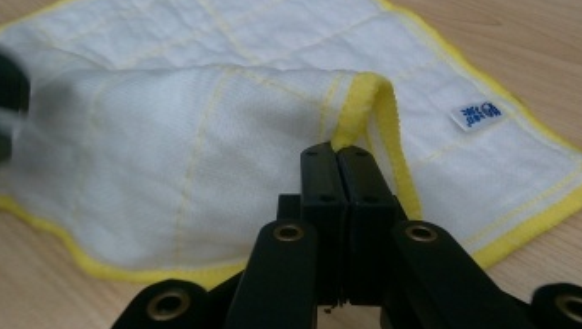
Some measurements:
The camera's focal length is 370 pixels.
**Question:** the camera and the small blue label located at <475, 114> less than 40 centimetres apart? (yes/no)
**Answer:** yes

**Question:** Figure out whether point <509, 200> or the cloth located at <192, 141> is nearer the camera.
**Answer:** the cloth located at <192, 141>

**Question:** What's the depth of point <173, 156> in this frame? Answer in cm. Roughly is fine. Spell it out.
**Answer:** ten centimetres

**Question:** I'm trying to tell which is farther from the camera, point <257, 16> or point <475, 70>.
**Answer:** point <257, 16>

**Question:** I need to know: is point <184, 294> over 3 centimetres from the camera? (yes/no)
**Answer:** yes

